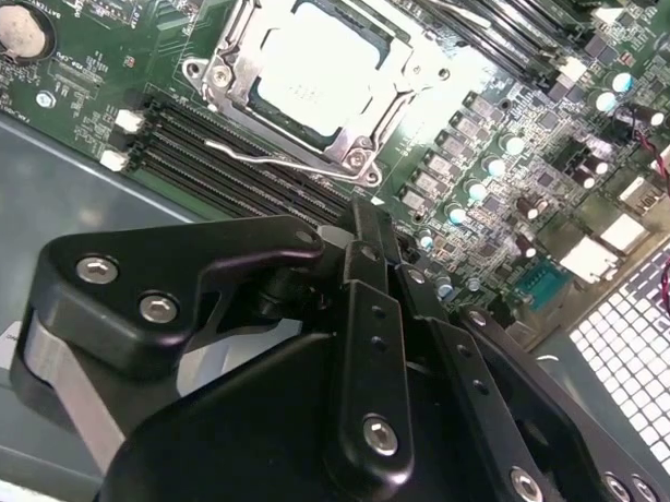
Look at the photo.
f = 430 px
Between the surface at x=389, y=383 and the cpu seen at x=313, y=76, which is at greater depth?
1) the cpu seen at x=313, y=76
2) the surface at x=389, y=383
Answer: 1
Tell me how far into the scene the surface at x=144, y=138 sits, measured from the camera.
1) 0.127 metres
2) 0.300 metres
3) 0.195 metres
Answer: 3
Estimate the true distance between the surface at x=389, y=383 and the cpu seen at x=313, y=76.
1) 0.025 metres
2) 0.082 metres
3) 0.149 metres
4) 0.045 metres
Answer: 3
How far away does the surface at x=143, y=180 sit from the point where this was shot?
1) 0.214 metres
2) 0.122 metres
Answer: 1
Which sits in front relative to the camera, the surface at x=136, y=144 or the surface at x=490, y=473?
1) the surface at x=136, y=144
2) the surface at x=490, y=473
Answer: 2
distance camera the surface at x=662, y=158
1) 0.193 metres
2) 0.317 metres
Answer: 1
what depth is the surface at x=84, y=362 at
1) 0.067 metres
2) 0.106 metres
Answer: 1
